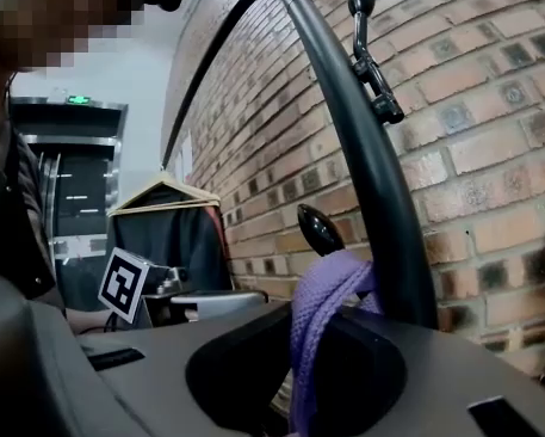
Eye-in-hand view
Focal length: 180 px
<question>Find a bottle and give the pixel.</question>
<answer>Not in view</answer>
